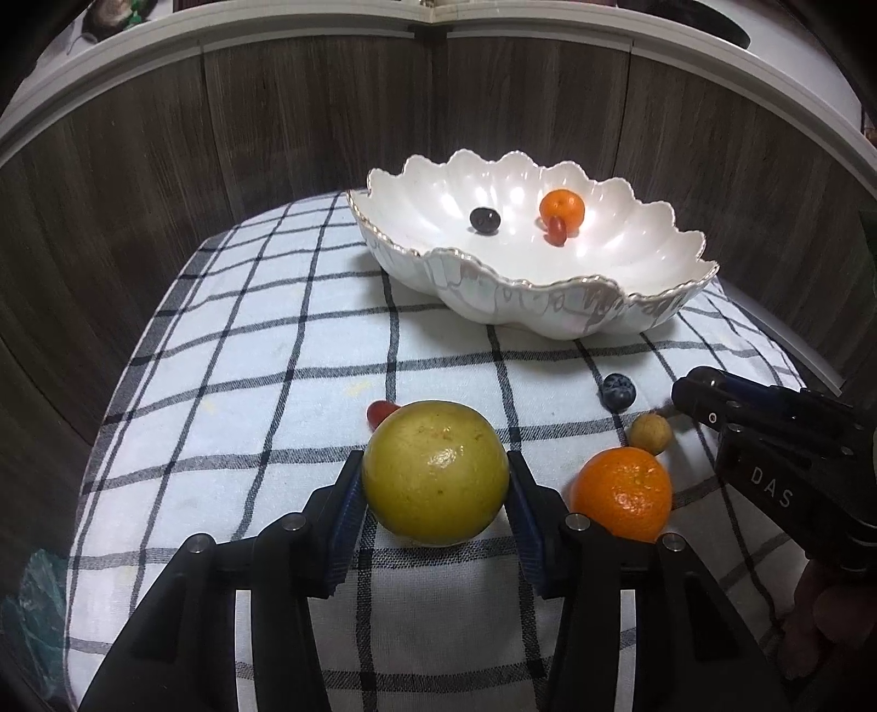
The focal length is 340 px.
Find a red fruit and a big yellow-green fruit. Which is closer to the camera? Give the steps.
Red fruit: pixel (372, 411), depth ≈ 15.7 cm
Big yellow-green fruit: pixel (433, 463), depth ≈ 8.7 cm
Comparison: 8.7 < 15.7
Answer: big yellow-green fruit
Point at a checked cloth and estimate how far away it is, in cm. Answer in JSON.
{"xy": [254, 374], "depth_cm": 18.3}
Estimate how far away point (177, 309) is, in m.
0.227
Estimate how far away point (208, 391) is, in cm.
17.3
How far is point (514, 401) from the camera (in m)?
0.174
